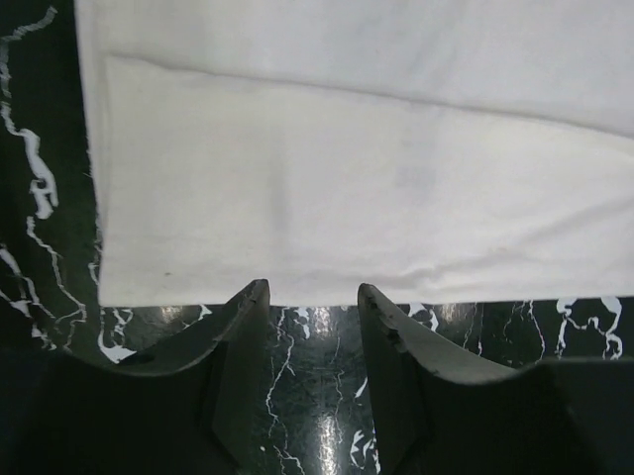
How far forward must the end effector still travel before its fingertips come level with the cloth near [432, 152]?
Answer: 13.4 cm
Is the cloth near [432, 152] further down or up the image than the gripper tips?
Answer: Up
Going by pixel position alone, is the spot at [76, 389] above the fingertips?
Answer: No
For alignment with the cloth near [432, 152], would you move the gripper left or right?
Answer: Right
